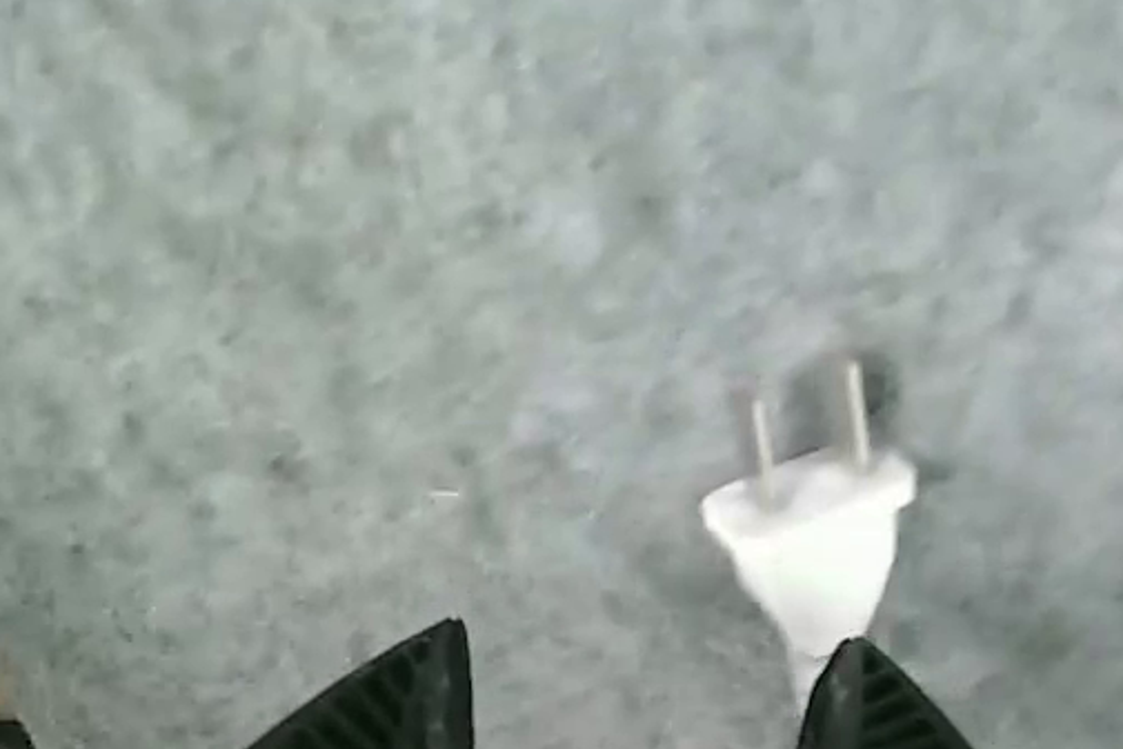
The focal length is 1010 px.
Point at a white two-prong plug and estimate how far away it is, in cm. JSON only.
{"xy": [812, 534], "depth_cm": 13.9}
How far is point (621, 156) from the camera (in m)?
0.12
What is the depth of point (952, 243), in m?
0.12
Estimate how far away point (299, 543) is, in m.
0.16
